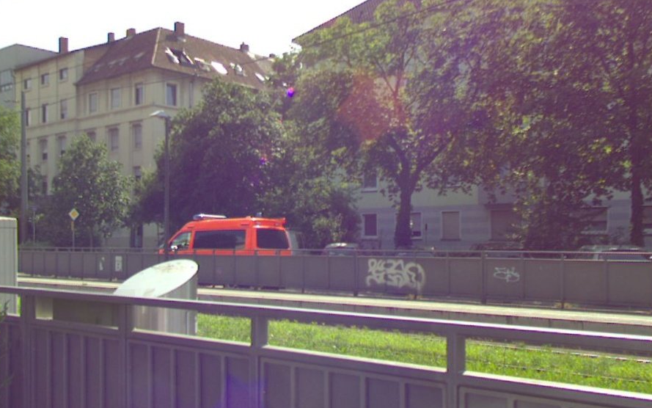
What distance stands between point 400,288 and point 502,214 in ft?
88.9

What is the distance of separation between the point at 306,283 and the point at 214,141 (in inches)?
666

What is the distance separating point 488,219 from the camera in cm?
4152

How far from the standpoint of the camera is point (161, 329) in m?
11.2

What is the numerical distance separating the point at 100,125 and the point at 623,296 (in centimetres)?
5561

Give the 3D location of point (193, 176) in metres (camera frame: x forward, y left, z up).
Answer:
(33.96, 6.25, 1.26)

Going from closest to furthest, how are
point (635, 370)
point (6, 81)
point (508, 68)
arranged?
1. point (635, 370)
2. point (508, 68)
3. point (6, 81)

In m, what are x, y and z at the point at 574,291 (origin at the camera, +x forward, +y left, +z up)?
(13.27, -4.21, -1.48)

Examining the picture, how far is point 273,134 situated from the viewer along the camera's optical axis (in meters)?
33.9

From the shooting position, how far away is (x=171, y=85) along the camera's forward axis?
2376 inches

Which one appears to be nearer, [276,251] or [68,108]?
[276,251]

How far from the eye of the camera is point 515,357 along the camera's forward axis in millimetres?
9143

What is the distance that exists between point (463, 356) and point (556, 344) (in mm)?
1989

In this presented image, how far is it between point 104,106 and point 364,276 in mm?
51345

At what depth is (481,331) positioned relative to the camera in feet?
37.8

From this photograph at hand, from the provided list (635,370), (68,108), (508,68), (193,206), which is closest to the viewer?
(635,370)

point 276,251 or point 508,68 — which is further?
point 508,68

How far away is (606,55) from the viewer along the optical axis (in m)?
25.8

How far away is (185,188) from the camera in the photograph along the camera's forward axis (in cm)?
3701

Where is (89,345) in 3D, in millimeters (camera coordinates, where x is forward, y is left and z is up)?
(9651, 3235, -1886)

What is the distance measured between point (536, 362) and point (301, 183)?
26.4m

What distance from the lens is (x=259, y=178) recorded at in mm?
35507

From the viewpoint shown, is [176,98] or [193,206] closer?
[193,206]
